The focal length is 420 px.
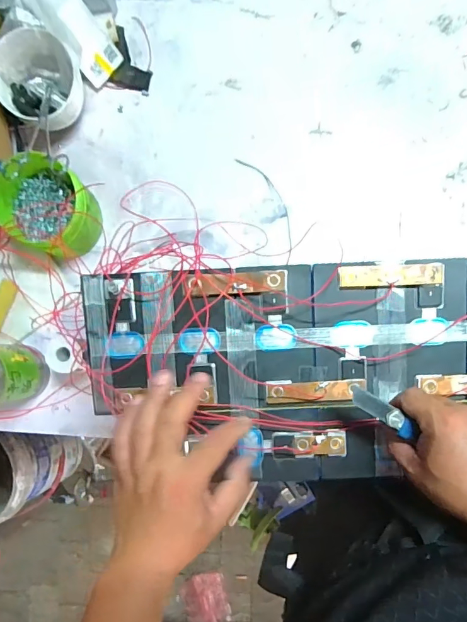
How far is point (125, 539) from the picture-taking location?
33.3cm

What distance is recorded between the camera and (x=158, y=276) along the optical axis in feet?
1.53

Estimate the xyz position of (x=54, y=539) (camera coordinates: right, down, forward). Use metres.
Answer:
(-0.631, 0.826, 1.412)

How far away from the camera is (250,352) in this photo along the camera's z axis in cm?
44.3

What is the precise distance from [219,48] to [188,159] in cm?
15.9

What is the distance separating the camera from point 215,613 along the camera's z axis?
49.11 inches

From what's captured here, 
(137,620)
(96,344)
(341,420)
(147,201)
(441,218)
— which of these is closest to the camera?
(137,620)

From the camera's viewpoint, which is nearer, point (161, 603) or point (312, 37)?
point (161, 603)

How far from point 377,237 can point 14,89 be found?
54.9 cm

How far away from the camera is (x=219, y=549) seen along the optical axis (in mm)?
1317

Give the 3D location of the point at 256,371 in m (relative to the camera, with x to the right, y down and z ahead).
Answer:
(0.027, 0.070, 0.442)

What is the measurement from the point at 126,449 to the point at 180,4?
658mm

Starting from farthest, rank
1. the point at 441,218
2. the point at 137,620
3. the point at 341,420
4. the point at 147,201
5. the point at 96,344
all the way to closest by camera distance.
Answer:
the point at 147,201 → the point at 441,218 → the point at 96,344 → the point at 341,420 → the point at 137,620

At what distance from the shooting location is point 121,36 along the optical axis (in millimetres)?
728

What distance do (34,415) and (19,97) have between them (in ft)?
1.49

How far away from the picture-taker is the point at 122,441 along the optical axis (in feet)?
1.19

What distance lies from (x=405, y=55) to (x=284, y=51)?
0.17 m

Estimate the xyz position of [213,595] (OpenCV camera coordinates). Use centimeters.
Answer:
(-7.2, 98.7, 126.6)

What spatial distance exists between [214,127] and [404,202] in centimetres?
30.1

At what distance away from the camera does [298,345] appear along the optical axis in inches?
17.24

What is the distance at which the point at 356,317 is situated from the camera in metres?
0.43

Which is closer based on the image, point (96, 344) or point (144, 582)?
point (144, 582)

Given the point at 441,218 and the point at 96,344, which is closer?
the point at 96,344
